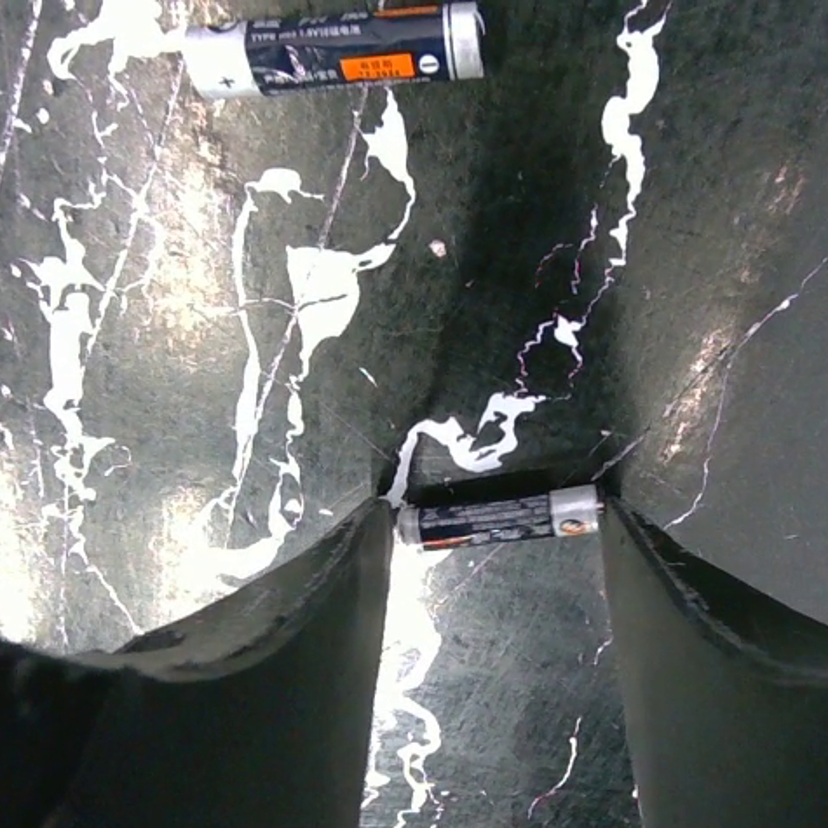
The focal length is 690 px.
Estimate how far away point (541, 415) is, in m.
0.139
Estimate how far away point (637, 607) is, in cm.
10.5
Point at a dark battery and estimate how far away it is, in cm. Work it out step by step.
Pixel: (274, 56)
Opposite edges: (187, 63), (481, 39)
Size in the image = √((481 − 187)² + (63 − 39)²) = 295 px
True size ≈ 4.3 cm
Distance = focal length × true size / size in the image = 690 × 4.3 / 295 = 10.1 cm
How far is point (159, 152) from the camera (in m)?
0.112
